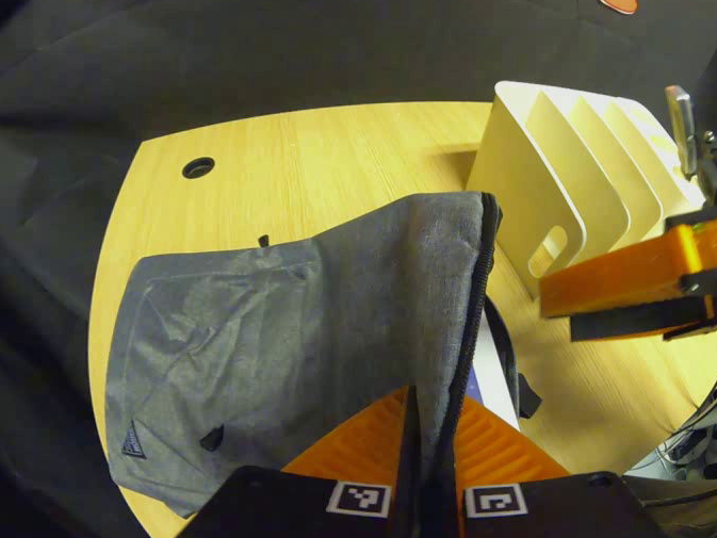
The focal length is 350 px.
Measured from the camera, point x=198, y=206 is 431 mm away.
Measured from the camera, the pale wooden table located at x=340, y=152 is 509 mm away.
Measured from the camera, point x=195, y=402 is 278 mm away.
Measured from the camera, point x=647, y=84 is 424 mm away.
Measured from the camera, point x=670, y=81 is 389 mm away.
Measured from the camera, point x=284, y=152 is 504 mm away.
